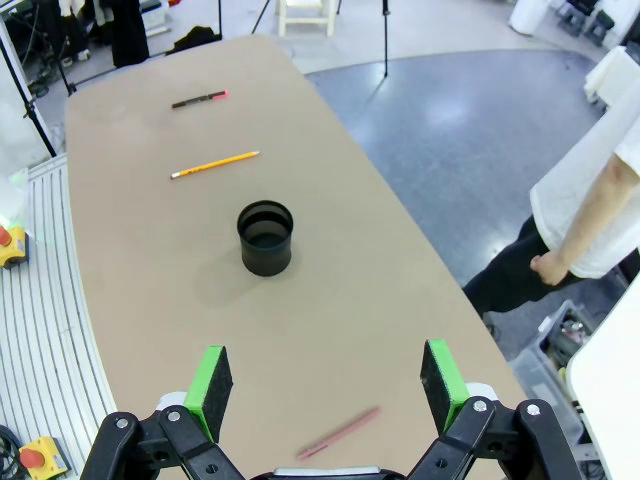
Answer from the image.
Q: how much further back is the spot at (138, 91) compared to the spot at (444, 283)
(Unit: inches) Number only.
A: 6.4
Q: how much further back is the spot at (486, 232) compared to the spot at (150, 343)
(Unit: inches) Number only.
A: 52.9
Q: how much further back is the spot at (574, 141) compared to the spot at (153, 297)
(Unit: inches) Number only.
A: 74.3
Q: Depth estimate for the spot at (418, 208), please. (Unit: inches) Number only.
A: 73.7
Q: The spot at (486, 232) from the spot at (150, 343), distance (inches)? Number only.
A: 71.0
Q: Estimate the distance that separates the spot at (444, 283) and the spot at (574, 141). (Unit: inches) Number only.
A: 111.1
